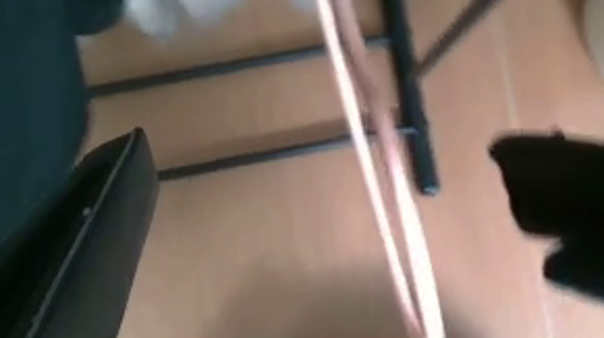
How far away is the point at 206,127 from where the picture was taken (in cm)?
125.1

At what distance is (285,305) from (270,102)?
1.210 ft

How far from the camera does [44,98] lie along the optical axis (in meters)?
0.519

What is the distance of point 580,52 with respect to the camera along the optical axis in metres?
1.252

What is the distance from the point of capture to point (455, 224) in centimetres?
122.3

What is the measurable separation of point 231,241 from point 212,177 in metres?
0.121

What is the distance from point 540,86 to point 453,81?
167 millimetres

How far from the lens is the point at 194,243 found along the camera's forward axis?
1.233 meters

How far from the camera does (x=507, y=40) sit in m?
1.254

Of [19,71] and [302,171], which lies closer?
[19,71]

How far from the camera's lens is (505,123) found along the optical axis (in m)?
1.238

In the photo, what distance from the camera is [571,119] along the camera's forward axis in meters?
1.240

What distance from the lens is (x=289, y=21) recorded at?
127.4 centimetres

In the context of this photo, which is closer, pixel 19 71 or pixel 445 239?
pixel 19 71

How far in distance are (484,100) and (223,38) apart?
1.628 ft

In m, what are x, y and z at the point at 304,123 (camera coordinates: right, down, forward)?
(0.005, -0.083, 1.249)

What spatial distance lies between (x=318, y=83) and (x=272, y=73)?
0.085 metres

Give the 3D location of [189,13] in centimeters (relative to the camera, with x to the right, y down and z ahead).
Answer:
(-19.0, -26.7, 118.9)

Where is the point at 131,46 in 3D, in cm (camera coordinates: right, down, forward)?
(-30.7, -22.2, 126.7)

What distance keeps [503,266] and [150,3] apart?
757 millimetres
